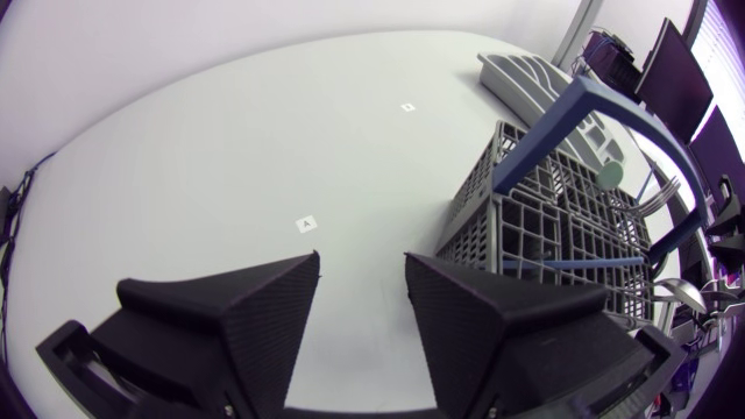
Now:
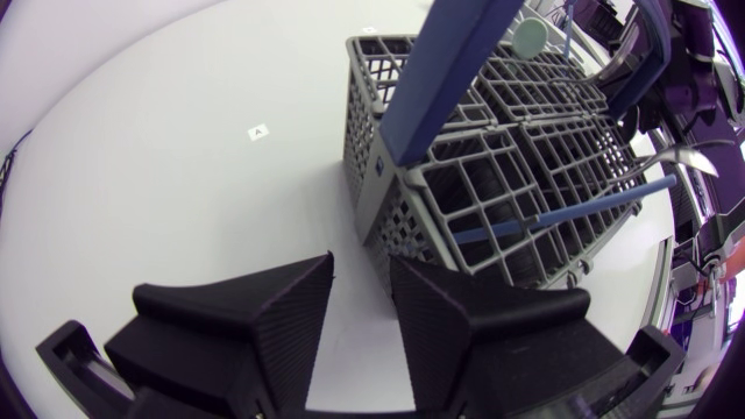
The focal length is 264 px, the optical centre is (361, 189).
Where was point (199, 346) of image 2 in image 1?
on the gripper
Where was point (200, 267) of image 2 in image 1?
hidden
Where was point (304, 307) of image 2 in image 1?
on the gripper
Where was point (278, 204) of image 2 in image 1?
[336, 296]
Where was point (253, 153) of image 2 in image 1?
[309, 243]
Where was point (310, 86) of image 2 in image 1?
[361, 173]
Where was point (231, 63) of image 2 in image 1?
[279, 134]
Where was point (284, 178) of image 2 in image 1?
[341, 272]
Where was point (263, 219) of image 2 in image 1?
[322, 309]
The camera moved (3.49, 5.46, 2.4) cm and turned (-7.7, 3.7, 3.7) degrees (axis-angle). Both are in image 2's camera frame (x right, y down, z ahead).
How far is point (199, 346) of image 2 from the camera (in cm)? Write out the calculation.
Same point in image 1: it moves with the camera, so can't triangulate
Estimated depth ≈ 3.5 cm
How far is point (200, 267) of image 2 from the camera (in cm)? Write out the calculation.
Same point in image 1: hidden, so can't triangulate
Estimated depth ≈ 17.2 cm
